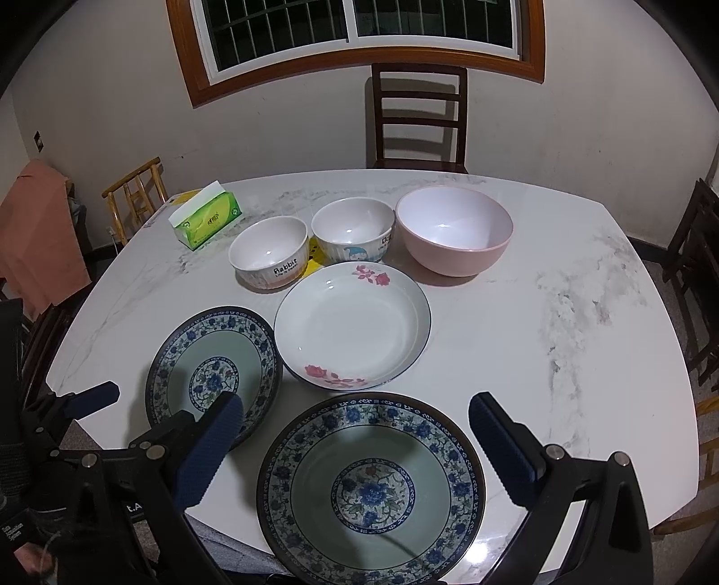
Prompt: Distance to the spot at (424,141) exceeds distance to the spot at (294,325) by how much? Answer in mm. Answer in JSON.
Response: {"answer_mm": 664}

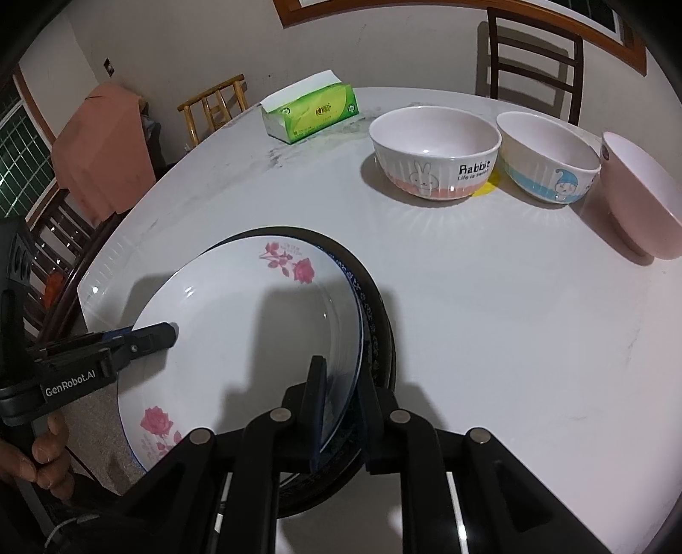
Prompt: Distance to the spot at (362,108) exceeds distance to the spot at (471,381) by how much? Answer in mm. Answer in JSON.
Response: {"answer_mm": 267}

